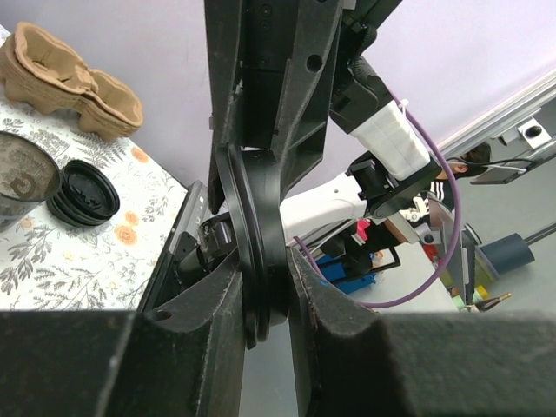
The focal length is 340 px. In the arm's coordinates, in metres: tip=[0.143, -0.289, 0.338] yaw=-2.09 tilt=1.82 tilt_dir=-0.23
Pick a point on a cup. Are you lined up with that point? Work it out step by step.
Cup: pixel (29, 173)
Spot straight below the gripper: below the picture
Gap right in the picture ≈ -0.138 m
Gap up in the picture ≈ 0.229 m
Picture right, in the arm's axes = (cos(yaw), sin(yaw)) = (cos(-2.09), sin(-2.09)) = (-0.496, -0.868)
Picture up, in the arm's axes = (-sin(yaw), cos(yaw)) = (0.868, -0.496)
Move = gap right · picture right + gap up · picture up = -0.138 · (-0.496, -0.868) + 0.229 · (0.868, -0.496) = (0.267, 0.006) m
Goal = tip + move = (0.143, -0.289) + (0.267, 0.006) = (0.410, -0.283) m
Distance to move = √(0.267² + 0.006²) = 0.267 m
Lined up (within 0.02 m)? 0.267 ≥ 0.02, so no
